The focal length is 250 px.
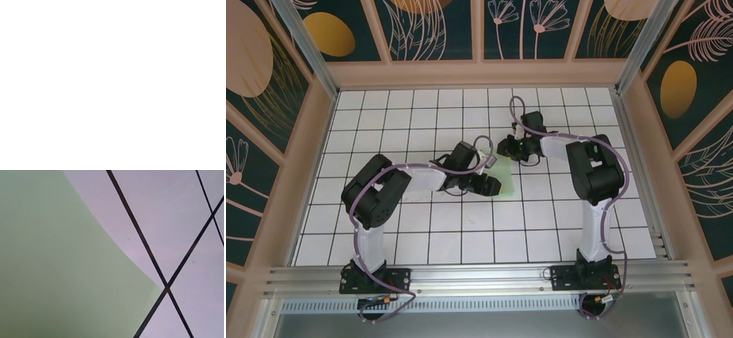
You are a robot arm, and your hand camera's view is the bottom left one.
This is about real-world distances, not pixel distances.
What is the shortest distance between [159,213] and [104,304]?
7.7cm

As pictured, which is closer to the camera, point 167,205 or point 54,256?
point 54,256

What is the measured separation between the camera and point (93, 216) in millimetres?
128

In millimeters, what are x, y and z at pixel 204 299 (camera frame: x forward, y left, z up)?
(205, -73, -37)

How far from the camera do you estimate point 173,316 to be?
170 mm

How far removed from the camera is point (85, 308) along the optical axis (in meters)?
0.12

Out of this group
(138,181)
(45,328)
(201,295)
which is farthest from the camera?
(201,295)

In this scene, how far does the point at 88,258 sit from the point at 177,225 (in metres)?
0.09

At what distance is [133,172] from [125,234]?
0.130 ft

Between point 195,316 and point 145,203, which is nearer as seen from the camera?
point 145,203

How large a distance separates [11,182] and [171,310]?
4.97 inches

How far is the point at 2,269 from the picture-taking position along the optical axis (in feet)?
0.30

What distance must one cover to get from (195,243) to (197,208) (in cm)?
3.0

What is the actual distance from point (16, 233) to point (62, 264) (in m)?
0.03

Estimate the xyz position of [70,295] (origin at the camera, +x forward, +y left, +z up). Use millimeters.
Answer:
(112, 19, -19)

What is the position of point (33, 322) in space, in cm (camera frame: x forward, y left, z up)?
(9.7, 3.2, -2.8)

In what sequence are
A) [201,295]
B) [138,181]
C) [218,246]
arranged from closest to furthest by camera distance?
[138,181]
[201,295]
[218,246]

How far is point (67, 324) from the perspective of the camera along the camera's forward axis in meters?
0.11

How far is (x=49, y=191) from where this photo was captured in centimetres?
11.0

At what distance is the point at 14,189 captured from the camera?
9.8 cm

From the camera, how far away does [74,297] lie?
0.11 m

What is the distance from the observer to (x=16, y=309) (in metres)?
0.09

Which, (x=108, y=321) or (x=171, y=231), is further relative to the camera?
(x=171, y=231)
